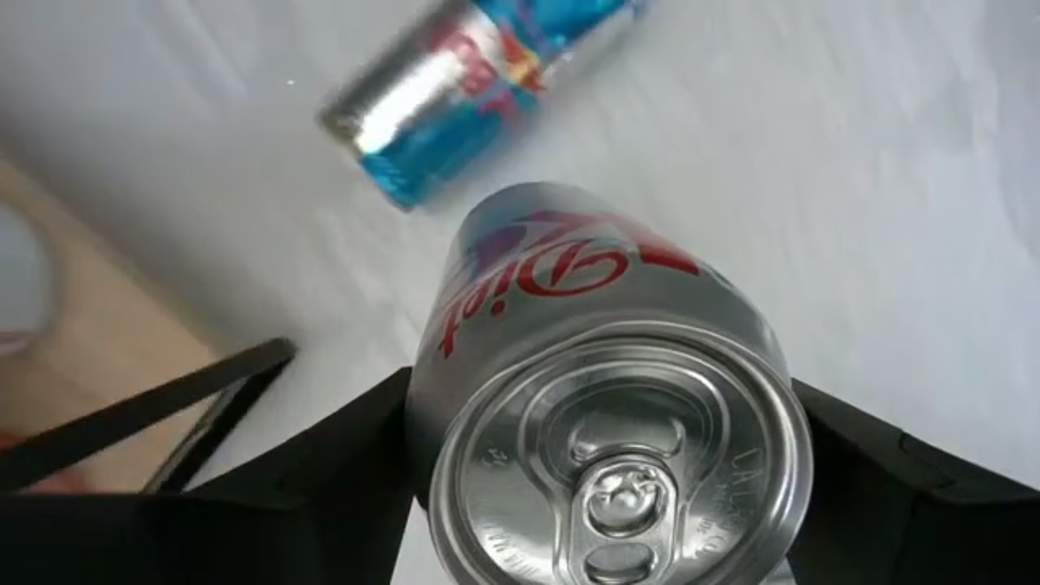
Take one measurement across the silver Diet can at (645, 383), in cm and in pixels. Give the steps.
True size ≈ 5.6 cm
Edge pixels: (410, 383), (788, 383)
Size in pixels = 788 - 410 = 378 px
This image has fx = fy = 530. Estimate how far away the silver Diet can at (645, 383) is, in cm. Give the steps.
Depth = focal length * true size / size in pixels = 530 * 5.6 / 378 = 7.9 cm
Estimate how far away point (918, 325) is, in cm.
23.7
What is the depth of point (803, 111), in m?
0.230
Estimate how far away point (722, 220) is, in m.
0.235
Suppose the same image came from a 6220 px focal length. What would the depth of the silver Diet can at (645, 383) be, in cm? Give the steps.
Depth = focal length * true size / size in pixels = 6220 * 5.6 / 378 = 92.1 cm
